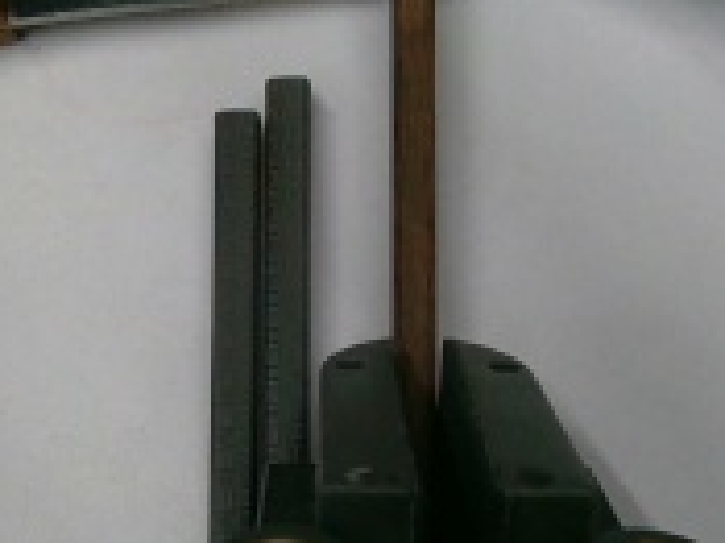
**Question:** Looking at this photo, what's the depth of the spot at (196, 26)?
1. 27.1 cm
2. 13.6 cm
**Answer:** 2. 13.6 cm

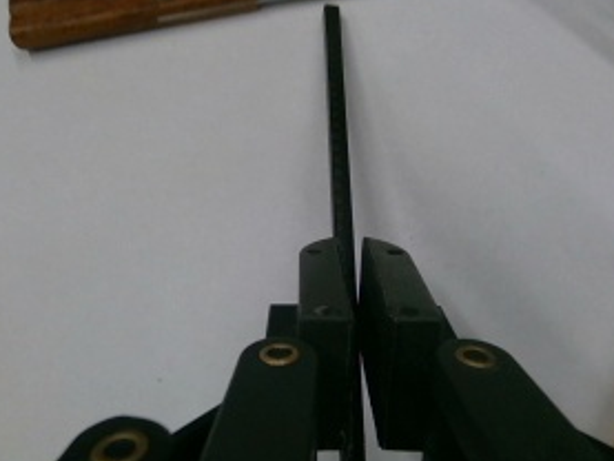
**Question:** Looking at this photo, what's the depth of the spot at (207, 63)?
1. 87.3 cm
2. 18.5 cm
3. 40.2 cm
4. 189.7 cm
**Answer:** 2. 18.5 cm

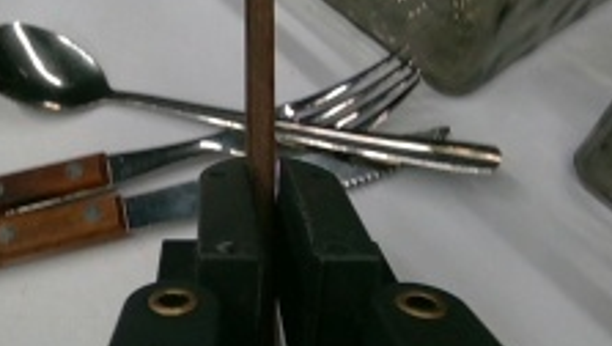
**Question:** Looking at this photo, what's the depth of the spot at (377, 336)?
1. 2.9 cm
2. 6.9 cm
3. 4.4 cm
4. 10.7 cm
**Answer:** 2. 6.9 cm

